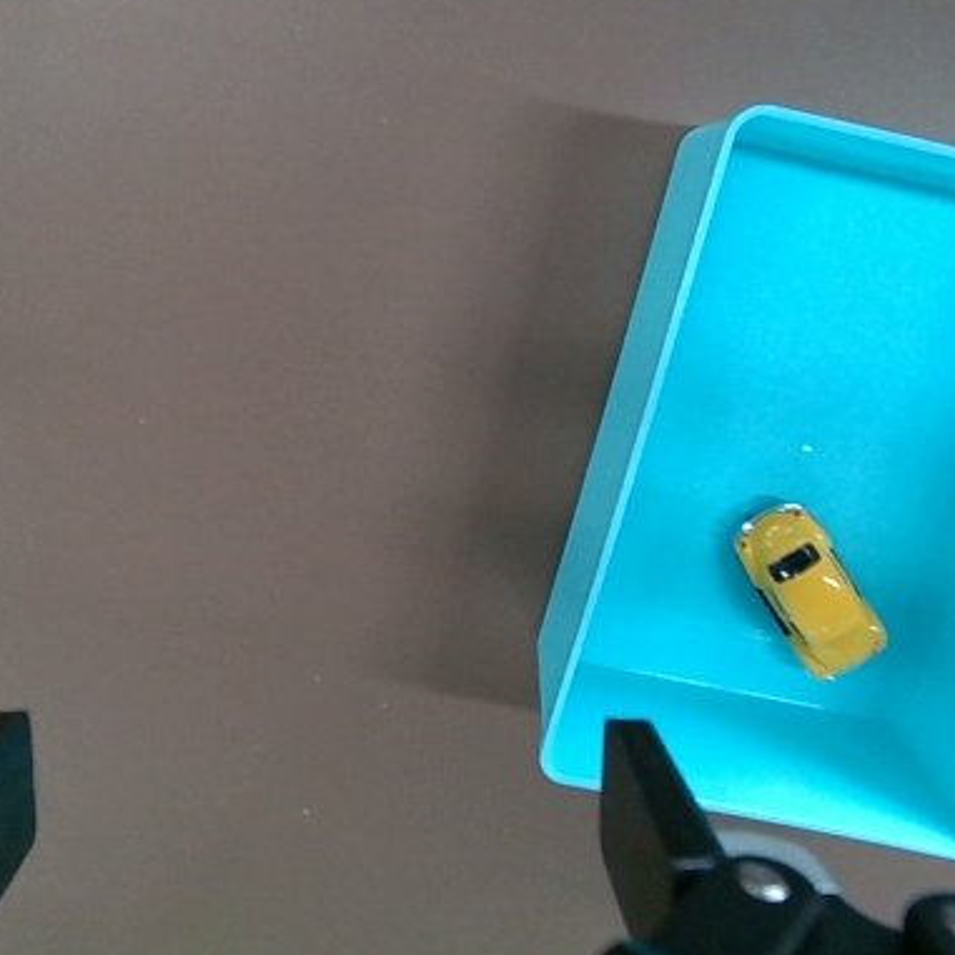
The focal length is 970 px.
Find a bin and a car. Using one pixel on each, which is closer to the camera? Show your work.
Bin: pixel (632, 459), depth ≈ 42.0 cm
Car: pixel (810, 587), depth ≈ 50.5 cm
Compare the depths: 42.0 < 50.5
Closer to the camera: bin
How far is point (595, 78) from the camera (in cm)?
47.3
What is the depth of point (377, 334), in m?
0.510
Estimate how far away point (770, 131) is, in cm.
41.9
